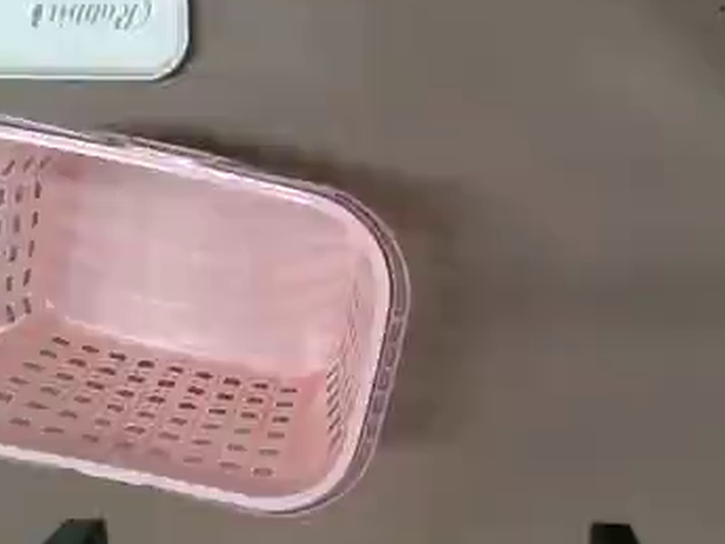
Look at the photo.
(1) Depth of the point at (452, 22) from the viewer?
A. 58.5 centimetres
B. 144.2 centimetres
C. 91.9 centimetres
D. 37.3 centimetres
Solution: A
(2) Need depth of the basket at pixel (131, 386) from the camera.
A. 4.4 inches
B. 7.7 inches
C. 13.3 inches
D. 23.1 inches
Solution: D
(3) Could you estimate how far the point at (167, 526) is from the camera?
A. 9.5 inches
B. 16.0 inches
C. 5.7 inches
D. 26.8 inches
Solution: D
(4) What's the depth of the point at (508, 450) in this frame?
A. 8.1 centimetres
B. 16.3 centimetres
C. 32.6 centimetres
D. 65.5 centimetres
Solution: D
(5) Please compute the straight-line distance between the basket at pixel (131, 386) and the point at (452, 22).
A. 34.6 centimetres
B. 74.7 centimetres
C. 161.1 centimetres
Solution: A
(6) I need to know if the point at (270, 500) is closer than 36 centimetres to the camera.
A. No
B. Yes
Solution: A
